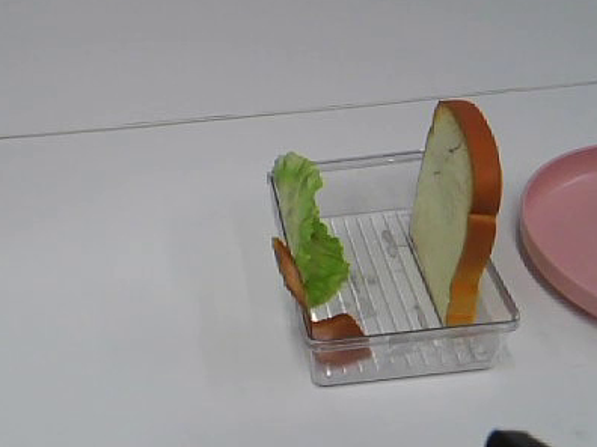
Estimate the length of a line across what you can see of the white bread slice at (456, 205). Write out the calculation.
Actual span: about 14.5 cm
Edge pixels: (440, 319), (471, 103)
Apparent span = sqrt((471 - 440)^2 + (319 - 103)^2) = 218 px
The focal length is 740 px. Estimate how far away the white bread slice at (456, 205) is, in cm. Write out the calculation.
Distance from the camera = focal length * actual span / apparent span = 740 * 14.5 / 218 = 49.2 cm
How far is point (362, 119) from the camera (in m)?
0.711
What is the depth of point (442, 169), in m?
0.495
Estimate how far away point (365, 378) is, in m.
0.488
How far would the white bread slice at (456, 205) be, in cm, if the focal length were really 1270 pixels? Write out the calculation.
Distance from the camera = focal length * actual span / apparent span = 1270 * 14.5 / 218 = 84.5 cm
